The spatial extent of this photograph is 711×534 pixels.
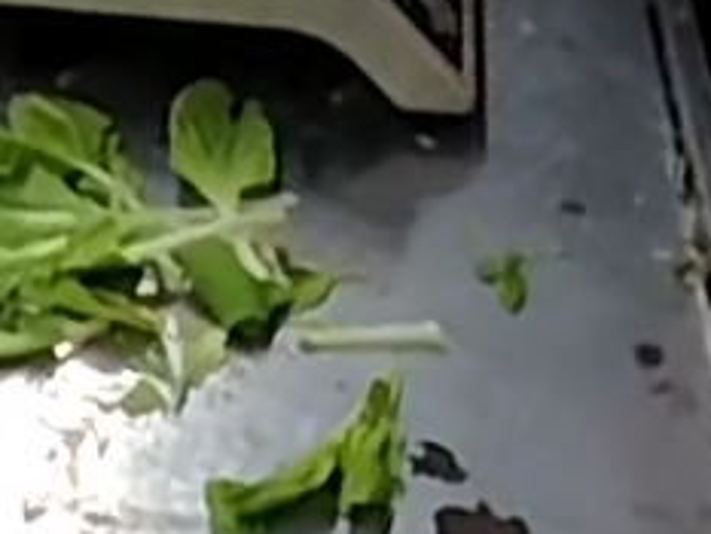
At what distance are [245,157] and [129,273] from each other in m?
0.100

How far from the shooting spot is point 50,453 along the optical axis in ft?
2.452

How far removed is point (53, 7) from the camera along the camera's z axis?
933 millimetres

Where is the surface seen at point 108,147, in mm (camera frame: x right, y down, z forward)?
(-126, -60, 890)

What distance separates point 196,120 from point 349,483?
0.270 meters

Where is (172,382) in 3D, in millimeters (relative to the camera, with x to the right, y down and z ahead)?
(-82, 52, 791)

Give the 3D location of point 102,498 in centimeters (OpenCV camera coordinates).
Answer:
(-10.5, 9.6, 72.7)

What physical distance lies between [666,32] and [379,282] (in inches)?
11.34

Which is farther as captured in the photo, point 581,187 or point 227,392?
point 581,187

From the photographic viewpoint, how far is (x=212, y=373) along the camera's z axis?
0.795 m

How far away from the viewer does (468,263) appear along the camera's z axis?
857mm

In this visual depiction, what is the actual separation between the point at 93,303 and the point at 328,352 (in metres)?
0.110

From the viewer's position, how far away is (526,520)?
742mm

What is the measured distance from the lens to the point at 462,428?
0.777 m

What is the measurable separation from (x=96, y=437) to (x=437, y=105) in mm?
293

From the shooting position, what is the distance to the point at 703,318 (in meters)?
0.843

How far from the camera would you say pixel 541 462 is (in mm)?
762

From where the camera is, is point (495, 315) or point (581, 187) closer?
point (495, 315)

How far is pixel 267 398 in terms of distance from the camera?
0.786 m

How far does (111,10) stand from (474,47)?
8.06 inches
